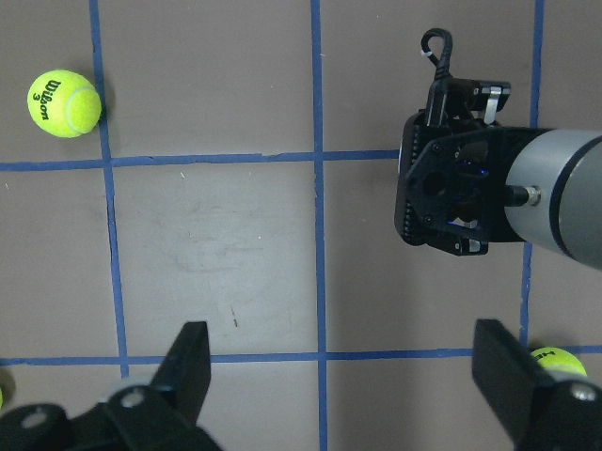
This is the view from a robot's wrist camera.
Q1. I'm wondering how far the point at (201, 271) is from the point at (242, 335). I need it in mm. No need to be exact.
A1. 90

Q2. Is the point at (70, 240) more distant from the camera than 900 mm?
A2. No

Q3. I'm checking: the point at (201, 271) further than 300 mm from the camera?
A3. Yes

Q4. Compute the depth of the point at (389, 417) in camera coordinates. I need it in mm. No need to be exact.
A4. 529

Q5. What is the Euclidean distance between the point at (297, 55) and the point at (70, 240), in mm? No need to be exact.
A5. 329

Q6. What distance separates the point at (242, 335) from the camera, in mm? No need to be exact.
A6. 516

